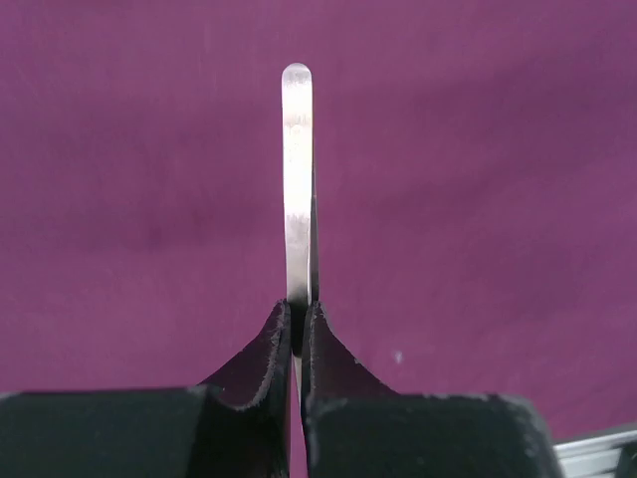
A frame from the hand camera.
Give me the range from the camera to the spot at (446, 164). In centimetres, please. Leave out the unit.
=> 22.1
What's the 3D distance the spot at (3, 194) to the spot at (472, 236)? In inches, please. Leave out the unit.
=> 10.2
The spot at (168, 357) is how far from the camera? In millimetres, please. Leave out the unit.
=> 241
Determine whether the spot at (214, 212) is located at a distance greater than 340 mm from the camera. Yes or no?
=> No.
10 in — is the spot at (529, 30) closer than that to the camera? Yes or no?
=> Yes.
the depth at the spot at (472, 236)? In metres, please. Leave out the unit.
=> 0.240
